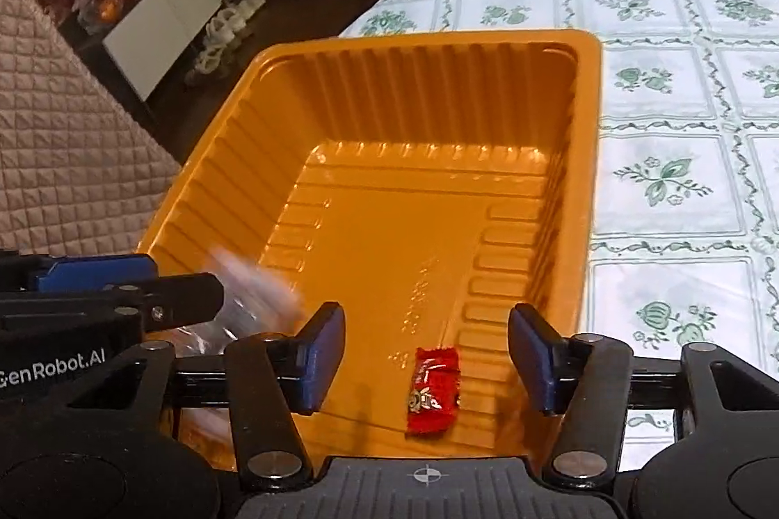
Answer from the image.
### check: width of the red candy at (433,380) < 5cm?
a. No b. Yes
b. Yes

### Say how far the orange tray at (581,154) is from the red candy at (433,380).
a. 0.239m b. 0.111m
b. 0.111m

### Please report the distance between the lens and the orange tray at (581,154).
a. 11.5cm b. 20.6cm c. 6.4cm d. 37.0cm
b. 20.6cm

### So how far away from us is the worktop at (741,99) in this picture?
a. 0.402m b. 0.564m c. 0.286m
c. 0.286m

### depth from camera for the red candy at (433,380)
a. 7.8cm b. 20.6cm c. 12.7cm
b. 20.6cm

